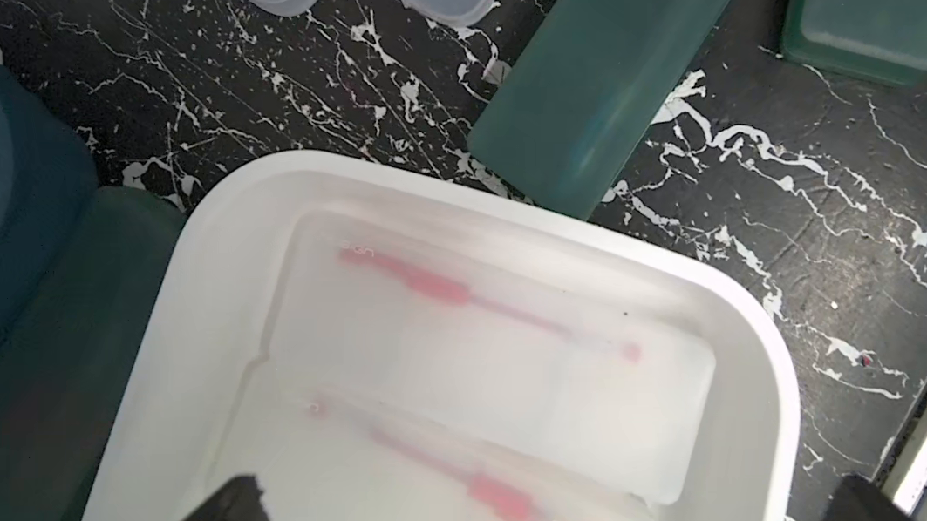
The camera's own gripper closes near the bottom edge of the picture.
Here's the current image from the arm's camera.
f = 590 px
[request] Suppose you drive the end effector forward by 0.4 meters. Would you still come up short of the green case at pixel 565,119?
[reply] Nope
